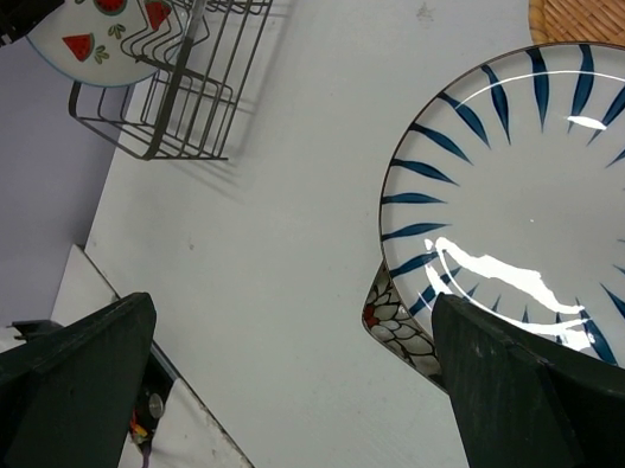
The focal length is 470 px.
Is the distance from the camera to the spot at pixel <89, 205> greater than the distance to the spot at pixel <103, 312>? Return a boolean.
Answer: True
Straight-line distance, the spot at pixel <103, 312> to the spot at pixel <603, 270> in centimetres? Reply in plain English.
Answer: The actual distance between the spot at pixel <103, 312> and the spot at pixel <603, 270> is close to 26.2cm.
In three-dimensional space, how far apart are the spot at pixel <528, 12> and the spot at pixel <312, 436> in centimetres? Reply in plain English.
Answer: The distance of the spot at pixel <528, 12> from the spot at pixel <312, 436> is about 36.3cm.
Which is the more faraway one, the spot at pixel <603, 270> or the spot at pixel <312, 436>? Reply in plain English.
Answer: Of the pair the spot at pixel <603, 270> and the spot at pixel <312, 436>, the one farther out is the spot at pixel <312, 436>.
Compare the spot at pixel <528, 12> with the spot at pixel <474, 333>: which one is closer to the camera? Reply in plain English.
Answer: Looking at the spot at pixel <528, 12> and the spot at pixel <474, 333>, the camera sits closer to the spot at pixel <474, 333>.
Determine the distance from the spot at pixel <89, 205> to the spot at pixel <335, 149>. [centimetres] Reply in plain English.
Answer: The distance separating the spot at pixel <89, 205> and the spot at pixel <335, 149> is roughly 54.0cm.
depth of the spot at pixel <335, 149>
[centimetres] Reply in plain English.
Answer: In camera coordinates, the spot at pixel <335, 149> has a depth of 43.2cm.
